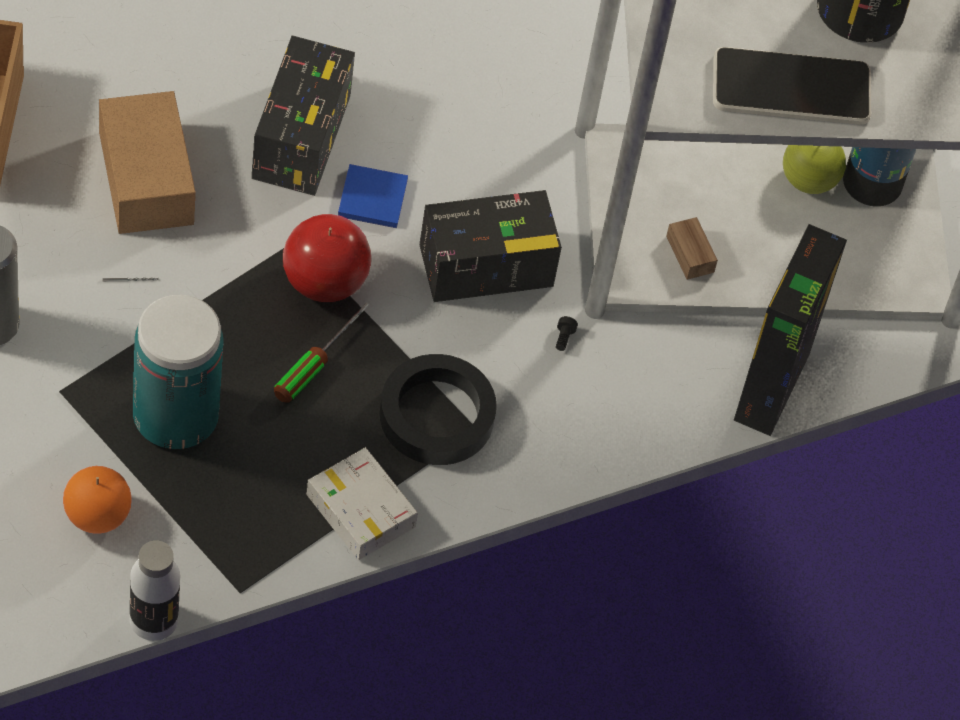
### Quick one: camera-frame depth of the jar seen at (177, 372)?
Approximately 3.06 meters

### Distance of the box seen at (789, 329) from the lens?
Approximately 3.10 meters

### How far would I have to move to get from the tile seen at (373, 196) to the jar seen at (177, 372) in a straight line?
Approximately 0.37 meters

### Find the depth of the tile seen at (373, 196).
Approximately 3.34 meters

